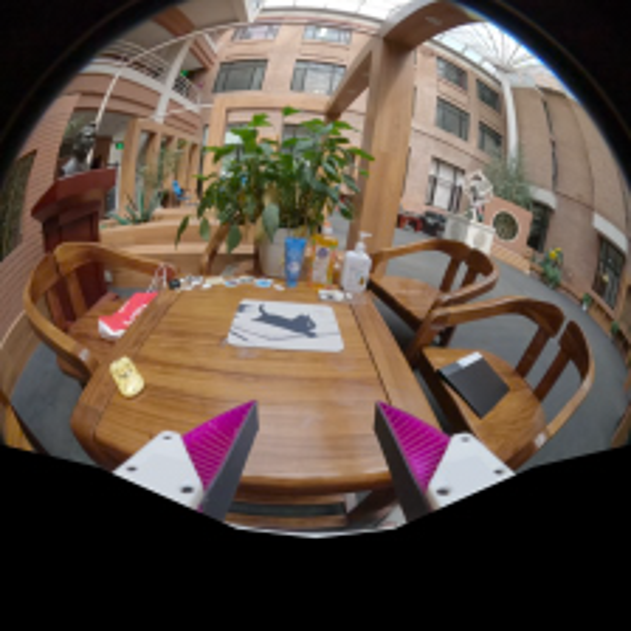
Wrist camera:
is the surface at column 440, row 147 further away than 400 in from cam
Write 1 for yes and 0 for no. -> 0
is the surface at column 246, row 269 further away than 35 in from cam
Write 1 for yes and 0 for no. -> 1
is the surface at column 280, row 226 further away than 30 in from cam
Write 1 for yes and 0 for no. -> 1
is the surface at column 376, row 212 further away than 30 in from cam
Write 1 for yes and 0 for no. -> 1
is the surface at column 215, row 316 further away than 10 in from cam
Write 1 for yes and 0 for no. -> 1
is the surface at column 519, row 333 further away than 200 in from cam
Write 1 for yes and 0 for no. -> 0
